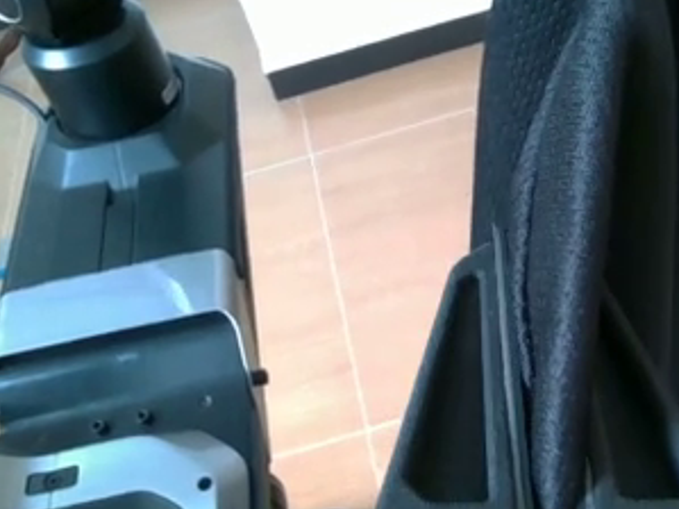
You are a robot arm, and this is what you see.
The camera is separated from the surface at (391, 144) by 182.1 cm.
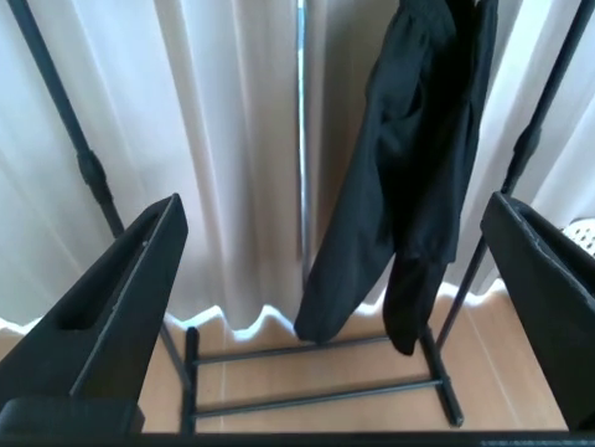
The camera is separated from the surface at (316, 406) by 121.1 cm.
